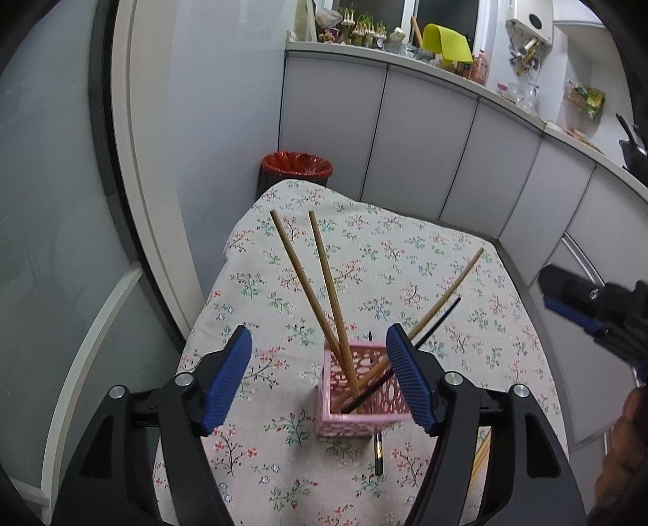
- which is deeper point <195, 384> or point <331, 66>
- Point <331, 66>.
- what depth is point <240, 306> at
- 0.338 m.
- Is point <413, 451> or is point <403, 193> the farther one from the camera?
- Point <403, 193>.
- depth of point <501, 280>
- 0.462 m.
